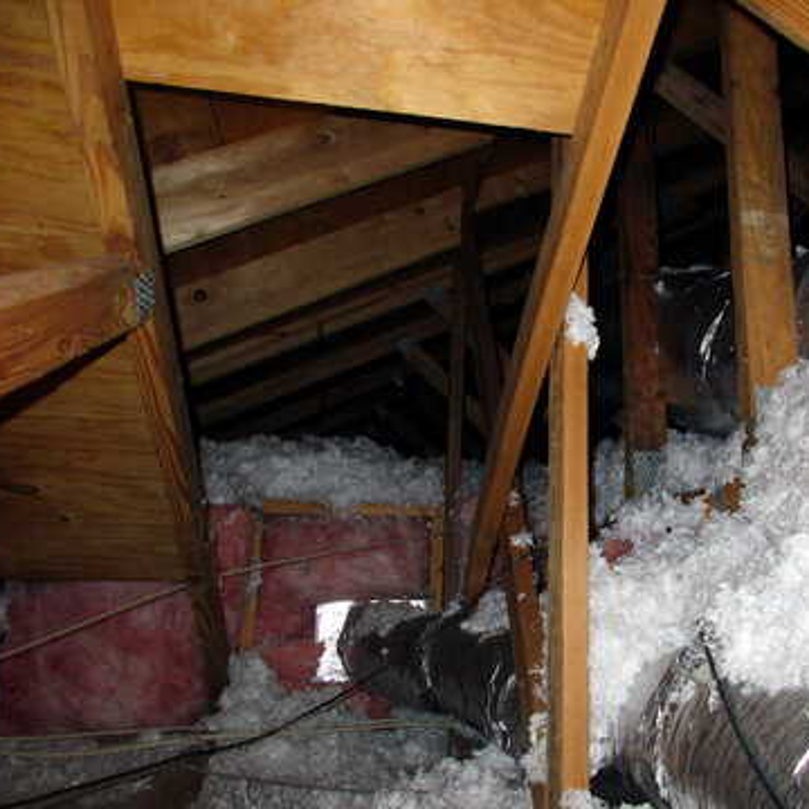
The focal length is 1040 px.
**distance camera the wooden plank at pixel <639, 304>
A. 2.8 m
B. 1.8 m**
A

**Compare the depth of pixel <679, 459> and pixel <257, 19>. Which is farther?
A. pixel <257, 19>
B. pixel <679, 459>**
B

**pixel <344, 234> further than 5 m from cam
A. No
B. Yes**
A

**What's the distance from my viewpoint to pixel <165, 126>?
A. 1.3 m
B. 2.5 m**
B

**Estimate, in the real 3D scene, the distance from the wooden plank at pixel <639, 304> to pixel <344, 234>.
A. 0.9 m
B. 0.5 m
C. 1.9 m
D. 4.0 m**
A

